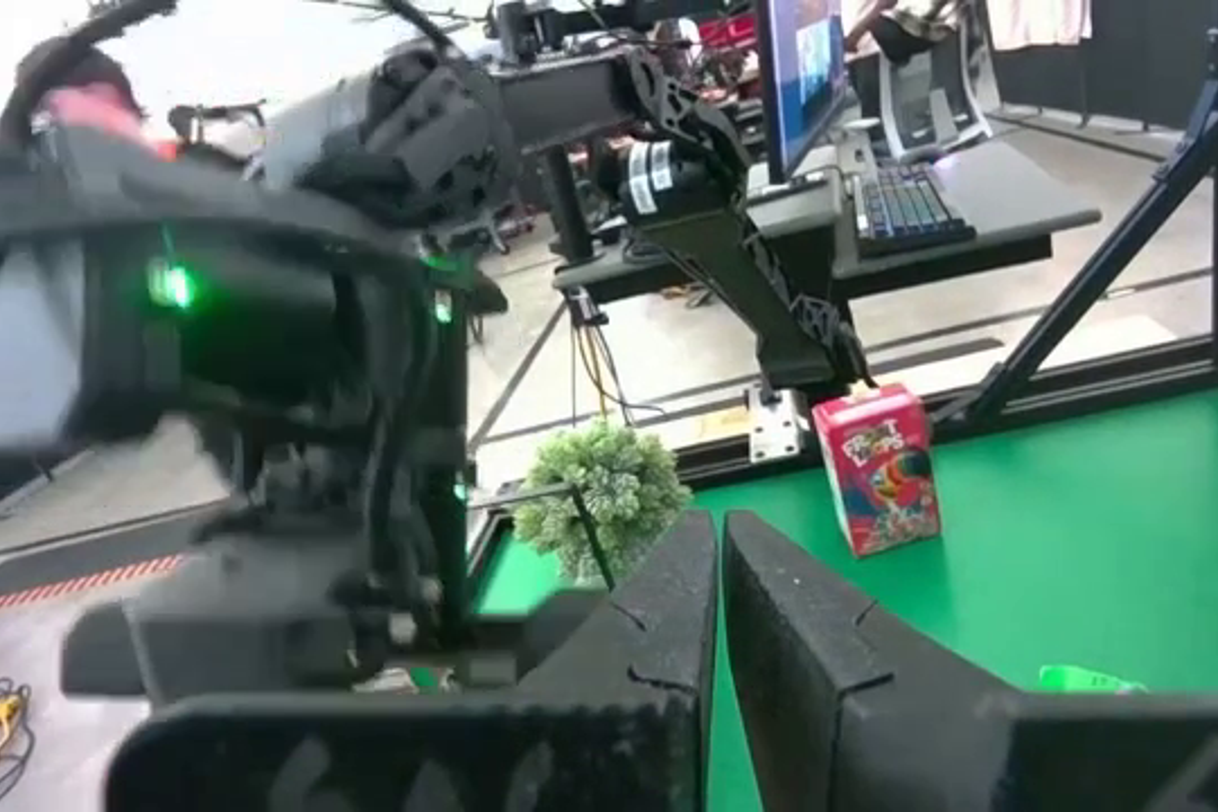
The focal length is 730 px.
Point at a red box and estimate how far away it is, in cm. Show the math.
Pixel: (874, 427)
Endpoints: (831, 481), (927, 457)
Size in the image = sqrt((927 - 831)**2 + (481 - 457)**2) = 99 px
Physical size ~ 7.4 cm
Depth = focal length * physical size / size in the image = 730 * 7.4 / 99 = 54.6 cm
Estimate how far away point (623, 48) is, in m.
0.384
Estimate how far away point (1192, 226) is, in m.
2.985
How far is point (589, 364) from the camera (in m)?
1.366
